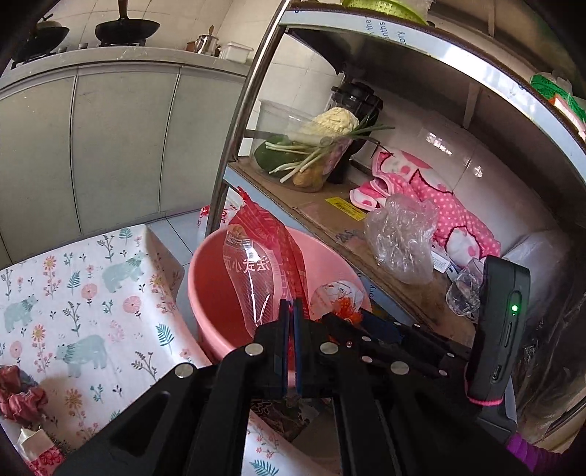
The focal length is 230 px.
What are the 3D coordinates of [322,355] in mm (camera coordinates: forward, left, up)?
(75, -11, -39)

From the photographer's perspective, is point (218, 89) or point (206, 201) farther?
point (206, 201)

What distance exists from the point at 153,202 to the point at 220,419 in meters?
1.04

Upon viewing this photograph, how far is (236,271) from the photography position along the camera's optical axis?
0.15m

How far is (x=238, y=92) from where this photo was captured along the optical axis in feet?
2.63

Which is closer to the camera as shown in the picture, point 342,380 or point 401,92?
point 342,380

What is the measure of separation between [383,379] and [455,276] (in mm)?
497

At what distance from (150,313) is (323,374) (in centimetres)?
19.9

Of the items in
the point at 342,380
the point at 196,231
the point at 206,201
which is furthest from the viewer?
the point at 206,201

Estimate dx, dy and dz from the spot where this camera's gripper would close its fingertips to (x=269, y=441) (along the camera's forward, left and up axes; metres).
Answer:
(0.008, 0.018, -0.126)

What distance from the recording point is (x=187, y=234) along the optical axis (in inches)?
38.27

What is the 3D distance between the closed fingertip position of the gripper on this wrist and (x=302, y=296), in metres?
0.01

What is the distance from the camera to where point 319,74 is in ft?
2.15

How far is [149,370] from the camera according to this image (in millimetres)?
155

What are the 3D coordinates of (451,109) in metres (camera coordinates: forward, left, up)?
(0.429, -0.457, 0.400)

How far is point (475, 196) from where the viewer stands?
0.48 m

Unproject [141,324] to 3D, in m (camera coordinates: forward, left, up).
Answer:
(0.183, 0.152, -0.077)

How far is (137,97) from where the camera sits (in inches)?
19.84

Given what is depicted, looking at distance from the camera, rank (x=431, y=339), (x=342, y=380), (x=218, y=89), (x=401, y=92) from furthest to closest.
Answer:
(x=218, y=89), (x=401, y=92), (x=431, y=339), (x=342, y=380)

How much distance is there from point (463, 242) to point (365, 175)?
1.200 ft

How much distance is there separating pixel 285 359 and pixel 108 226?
102.3cm

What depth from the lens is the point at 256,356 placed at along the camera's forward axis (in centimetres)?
7.5

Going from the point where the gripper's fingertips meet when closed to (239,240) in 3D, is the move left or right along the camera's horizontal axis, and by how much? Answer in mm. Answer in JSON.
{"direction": "left", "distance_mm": 36}

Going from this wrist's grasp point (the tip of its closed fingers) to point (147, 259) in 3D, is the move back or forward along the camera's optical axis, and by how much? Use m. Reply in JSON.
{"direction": "forward", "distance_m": 0.100}

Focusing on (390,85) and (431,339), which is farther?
(390,85)

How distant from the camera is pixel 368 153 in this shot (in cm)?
64.2

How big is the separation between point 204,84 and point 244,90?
0.48 metres
